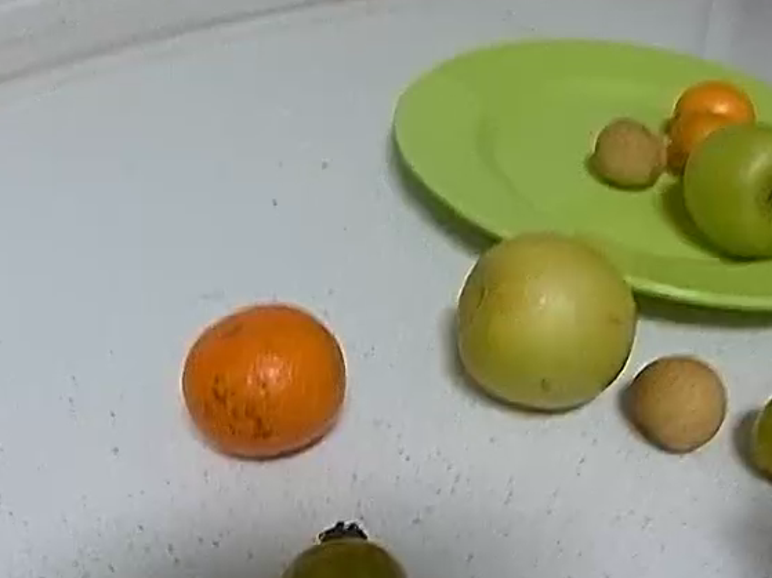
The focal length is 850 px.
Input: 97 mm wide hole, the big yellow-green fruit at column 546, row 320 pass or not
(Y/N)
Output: Y
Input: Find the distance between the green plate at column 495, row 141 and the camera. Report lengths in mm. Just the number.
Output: 339
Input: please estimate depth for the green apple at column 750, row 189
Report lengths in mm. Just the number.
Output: 250
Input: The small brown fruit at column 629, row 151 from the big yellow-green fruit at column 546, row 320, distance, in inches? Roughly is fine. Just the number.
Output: 5
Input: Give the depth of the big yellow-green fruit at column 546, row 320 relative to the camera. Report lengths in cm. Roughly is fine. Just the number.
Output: 21
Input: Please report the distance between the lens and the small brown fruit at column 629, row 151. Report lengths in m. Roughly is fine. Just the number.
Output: 0.30
